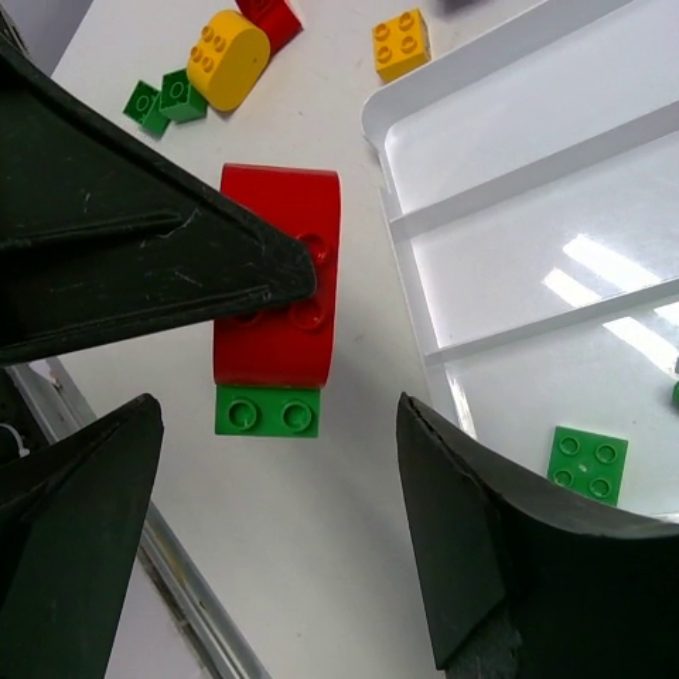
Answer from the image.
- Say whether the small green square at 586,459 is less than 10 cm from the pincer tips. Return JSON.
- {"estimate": false}
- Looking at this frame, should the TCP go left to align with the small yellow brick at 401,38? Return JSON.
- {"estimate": false}
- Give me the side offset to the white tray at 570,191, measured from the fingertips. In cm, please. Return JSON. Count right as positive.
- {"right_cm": 15.1}
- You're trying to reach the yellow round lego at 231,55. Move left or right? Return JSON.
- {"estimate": "left"}
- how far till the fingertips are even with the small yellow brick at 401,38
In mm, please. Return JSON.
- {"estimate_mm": 284}
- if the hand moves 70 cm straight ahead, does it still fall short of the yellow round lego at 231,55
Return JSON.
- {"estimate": false}
